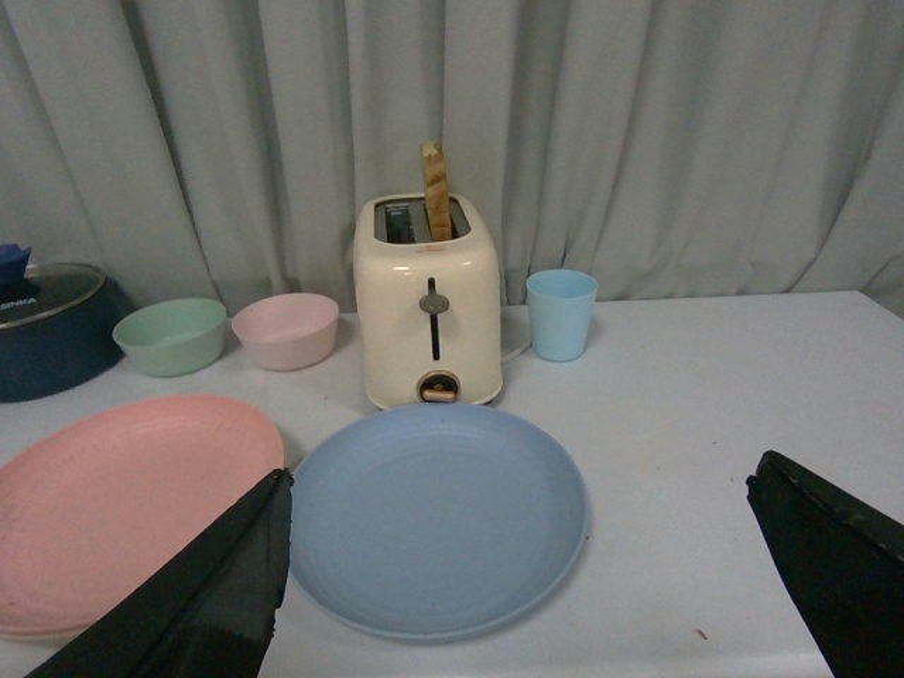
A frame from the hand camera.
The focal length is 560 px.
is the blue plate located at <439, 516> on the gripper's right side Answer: nope
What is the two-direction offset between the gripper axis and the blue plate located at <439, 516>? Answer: Shift 0.019 metres to the left and 0.259 metres down.
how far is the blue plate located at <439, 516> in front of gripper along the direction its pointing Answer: The blue plate located at <439, 516>: 0.232 metres.
